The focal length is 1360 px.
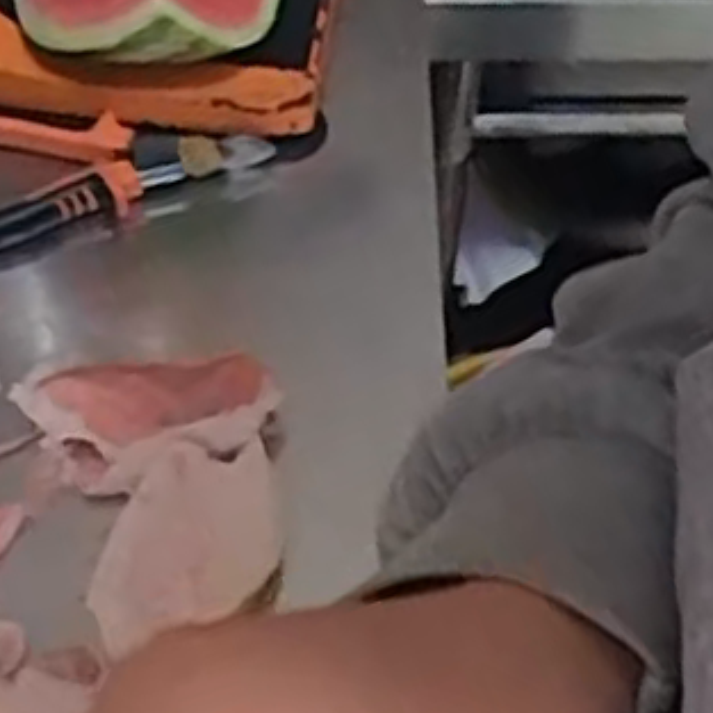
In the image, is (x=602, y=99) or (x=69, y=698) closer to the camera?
(x=69, y=698)

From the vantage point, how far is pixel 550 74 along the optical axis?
89.5cm

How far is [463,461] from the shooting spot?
314 mm

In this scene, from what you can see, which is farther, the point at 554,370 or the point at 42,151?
the point at 42,151

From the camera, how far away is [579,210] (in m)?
1.37

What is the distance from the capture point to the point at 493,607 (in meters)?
0.24

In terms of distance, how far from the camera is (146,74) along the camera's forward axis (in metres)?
0.67

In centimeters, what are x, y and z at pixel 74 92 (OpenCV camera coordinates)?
(-14.4, -13.5, 68.5)

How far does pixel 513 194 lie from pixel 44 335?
0.76 m

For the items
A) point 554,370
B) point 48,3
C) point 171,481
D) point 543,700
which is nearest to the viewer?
point 543,700

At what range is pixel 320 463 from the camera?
819 mm

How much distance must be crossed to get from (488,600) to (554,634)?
1.4 centimetres

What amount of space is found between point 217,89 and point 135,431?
0.614 feet

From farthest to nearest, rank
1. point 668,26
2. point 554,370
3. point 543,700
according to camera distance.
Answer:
point 668,26, point 554,370, point 543,700

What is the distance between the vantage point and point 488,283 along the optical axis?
1409 millimetres

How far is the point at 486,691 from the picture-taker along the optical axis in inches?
8.59

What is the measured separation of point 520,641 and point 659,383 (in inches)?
3.13

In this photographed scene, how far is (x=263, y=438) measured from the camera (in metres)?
0.59

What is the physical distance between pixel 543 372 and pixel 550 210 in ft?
3.57

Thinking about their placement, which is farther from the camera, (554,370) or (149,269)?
(149,269)

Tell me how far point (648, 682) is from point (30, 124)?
52.4cm

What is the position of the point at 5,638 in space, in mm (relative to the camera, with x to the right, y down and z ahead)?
(-141, 113, 542)

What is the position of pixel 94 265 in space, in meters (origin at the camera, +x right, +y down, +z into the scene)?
(-0.133, -0.046, 0.685)
